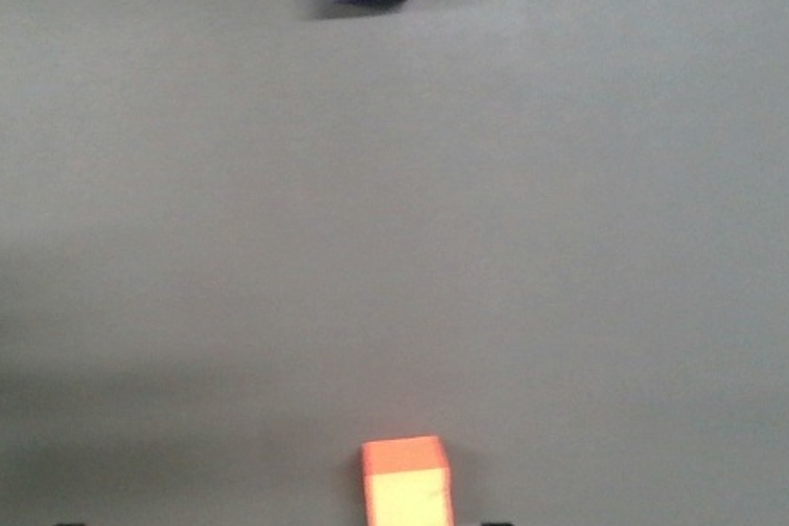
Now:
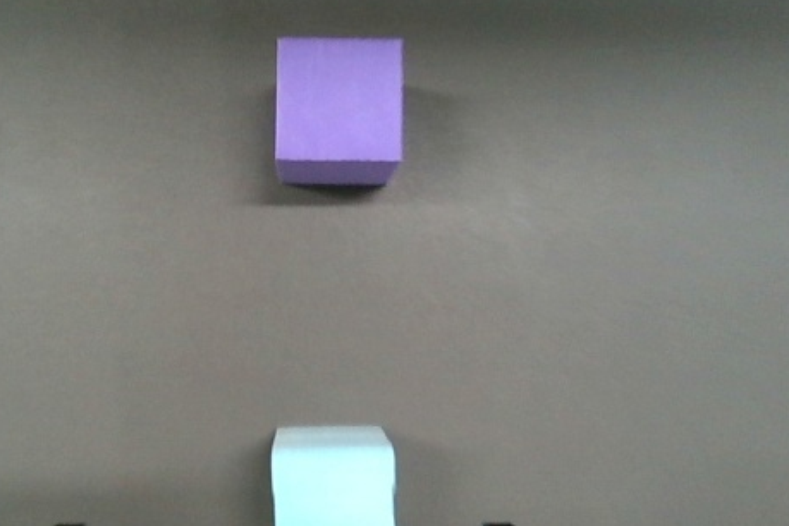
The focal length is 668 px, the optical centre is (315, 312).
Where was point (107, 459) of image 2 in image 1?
[218, 221]
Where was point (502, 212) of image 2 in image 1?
[504, 11]
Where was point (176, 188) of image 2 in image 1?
[251, 10]
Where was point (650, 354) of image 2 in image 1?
[617, 119]
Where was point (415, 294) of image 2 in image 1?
[437, 83]
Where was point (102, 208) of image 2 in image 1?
[196, 31]
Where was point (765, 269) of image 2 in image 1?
[711, 44]
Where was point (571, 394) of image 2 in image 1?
[556, 152]
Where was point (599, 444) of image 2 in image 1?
[576, 189]
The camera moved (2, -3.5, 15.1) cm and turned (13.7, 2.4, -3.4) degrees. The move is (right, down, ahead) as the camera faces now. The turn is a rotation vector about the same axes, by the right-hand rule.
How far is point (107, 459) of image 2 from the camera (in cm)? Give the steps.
Match in image 1: (218, 221)
Lens distortion: small
Corrected for the turn = (218, 221) rotated by (-13.7, -2.4, 3.4) degrees = (191, 375)
Disparity in x = 191 − 107 = 84 px
Pixels from centre = 191 − 315 = -124 px
Depth = (focal length × move right − pixels from centre × move ahead) ÷ disparity = (668 × 2 − (-124) × 15.1) ÷ 84 = (1336 − (-1872.4)) ÷ 84 = 3208.4 ÷ 84 = 38.2 cm
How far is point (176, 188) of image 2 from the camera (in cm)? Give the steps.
Match in image 1: (251, 10)
Lens distortion: small
Corrected for the turn = (251, 10) rotated by (-13.7, -2.4, 3.4) degrees = (241, 182)
Disparity in x = 241 − 176 = 65 px
Pixels from centre = 241 − 315 = -74 px
Depth = (focal length × move right − pixels from centre × move ahead) ÷ disparity = (668 × 2 − (-74) × 15.1) ÷ 65 = (1336 − (-1117.4)) ÷ 65 = 2453.4 ÷ 65 = 37.7 cm
